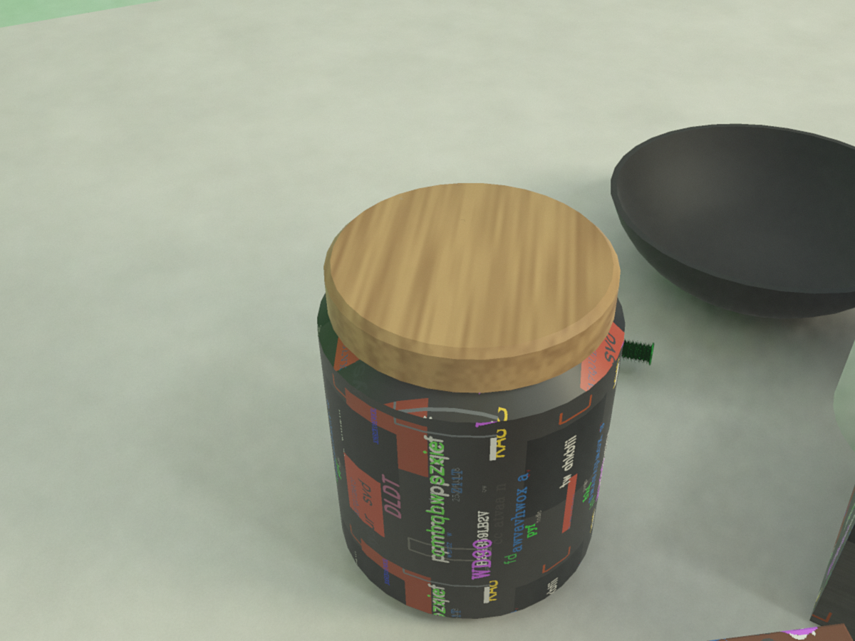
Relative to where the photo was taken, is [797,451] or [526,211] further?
[797,451]

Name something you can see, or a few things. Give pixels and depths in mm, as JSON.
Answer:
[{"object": "bowl", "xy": [744, 216], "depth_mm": 451}]

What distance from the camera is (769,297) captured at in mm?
351

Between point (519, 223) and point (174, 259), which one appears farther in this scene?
point (174, 259)

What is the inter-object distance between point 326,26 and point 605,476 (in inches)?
18.47

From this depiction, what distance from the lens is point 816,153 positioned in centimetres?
44.2

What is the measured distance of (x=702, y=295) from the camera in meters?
0.374

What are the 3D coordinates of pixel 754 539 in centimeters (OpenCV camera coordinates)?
(11.3, 7.6, 30.4)

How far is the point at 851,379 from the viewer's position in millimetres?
334

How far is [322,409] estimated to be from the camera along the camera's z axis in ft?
1.169

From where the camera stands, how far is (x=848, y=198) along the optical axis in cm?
43.2

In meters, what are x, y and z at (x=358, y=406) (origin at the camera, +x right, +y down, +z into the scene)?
(-0.018, 0.023, 0.234)

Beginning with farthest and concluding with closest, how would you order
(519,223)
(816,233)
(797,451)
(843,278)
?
(816,233), (843,278), (797,451), (519,223)

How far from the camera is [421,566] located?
26.3cm

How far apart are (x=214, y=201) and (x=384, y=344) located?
292 millimetres

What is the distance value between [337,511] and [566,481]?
0.335 ft

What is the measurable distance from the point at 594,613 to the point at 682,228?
8.87 inches

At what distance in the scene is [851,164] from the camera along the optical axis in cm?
43.2
